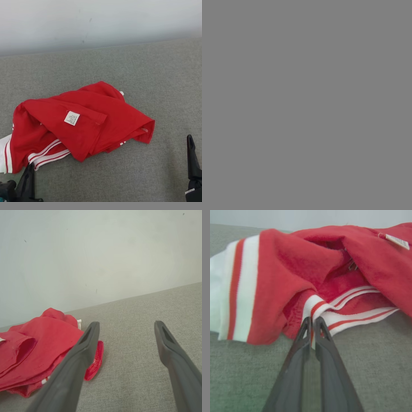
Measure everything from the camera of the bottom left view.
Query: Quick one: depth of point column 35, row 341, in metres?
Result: Estimated at 0.253 m.
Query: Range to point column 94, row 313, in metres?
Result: Around 0.399 m.
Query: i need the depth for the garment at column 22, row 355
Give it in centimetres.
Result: I'd say 23.8 cm.
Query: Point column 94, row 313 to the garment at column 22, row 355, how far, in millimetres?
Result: It's about 202 mm.
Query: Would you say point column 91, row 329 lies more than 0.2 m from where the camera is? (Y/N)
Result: N.
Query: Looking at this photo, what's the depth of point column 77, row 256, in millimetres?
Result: It's roughly 577 mm from the lens.
